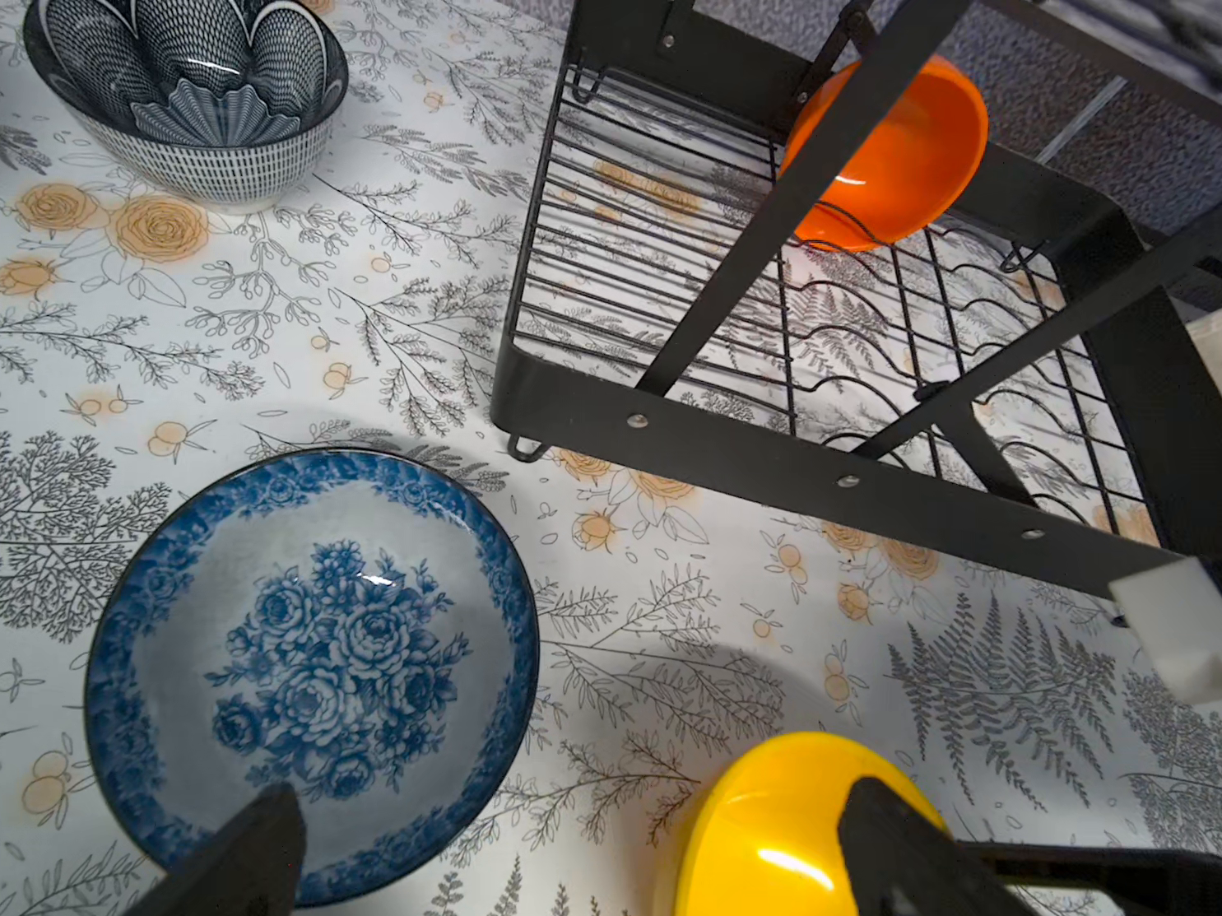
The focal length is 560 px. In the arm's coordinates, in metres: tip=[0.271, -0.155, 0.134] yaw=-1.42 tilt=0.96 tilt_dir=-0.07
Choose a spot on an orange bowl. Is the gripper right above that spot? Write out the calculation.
Orange bowl: pixel (913, 166)
Going straight down, the gripper lands at: (496, 796)
Error right in the image ≈ 0.241 m
Error up in the image ≈ 0.322 m
Image right, in the arm's axes = (cos(yaw), sin(yaw)) = (cos(-1.42), sin(-1.42)) = (0.150, -0.989)
Image up, in the arm's axes = (-sin(yaw), cos(yaw)) = (0.989, 0.150)
Move = error right × image right + error up × image up = 0.241 × (0.150, -0.989) + 0.322 × (0.989, 0.150) = (0.355, -0.190) m
Target = tip + move = (0.271, -0.155) + (0.355, -0.190) = (0.626, -0.345) m
Length of the move = √(0.355² + (-0.190)²) = 0.403 m
Lined up (within 0.02 m)? 0.403 ≥ 0.02, so no
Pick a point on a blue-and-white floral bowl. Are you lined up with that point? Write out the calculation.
Blue-and-white floral bowl: pixel (314, 643)
Going straight down, the gripper lands at: (496, 796)
Error right in the image ≈ -0.060 m
Error up in the image ≈ 0.046 m
Image right, in the arm's axes = (cos(yaw), sin(yaw)) = (cos(-1.42), sin(-1.42)) = (0.150, -0.989)
Image up, in the arm's axes = (-sin(yaw), cos(yaw)) = (0.989, 0.150)
Move = error right × image right + error up × image up = -0.060 × (0.150, -0.989) + 0.046 × (0.989, 0.150) = (0.036, 0.066) m
Target = tip + move = (0.271, -0.155) + (0.036, 0.066) = (0.307, -0.089) m
Length of the move = √(0.036² + 0.066²) = 0.075 m
Lined up (within 0.02 m)? 0.075 ≥ 0.02, so no
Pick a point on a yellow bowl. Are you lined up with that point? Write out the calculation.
Yellow bowl: pixel (764, 903)
Going straight down, the gripper lands at: (496, 796)
Error right in the image ≈ 0.110 m
Error up in the image ≈ -0.035 m
Image right, in the arm's axes = (cos(yaw), sin(yaw)) = (cos(-1.42), sin(-1.42)) = (0.150, -0.989)
Image up, in the arm's axes = (-sin(yaw), cos(yaw)) = (0.989, 0.150)
Move = error right × image right + error up × image up = 0.110 × (0.150, -0.989) + (-0.035) × (0.989, 0.150) = (-0.018, -0.114) m
Target = tip + move = (0.271, -0.155) + (-0.018, -0.114) = (0.253, -0.269) m
Length of the move = √((-0.018)² + (-0.114)²) = 0.115 m
Lined up (within 0.02 m)? 0.115 ≥ 0.02, so no
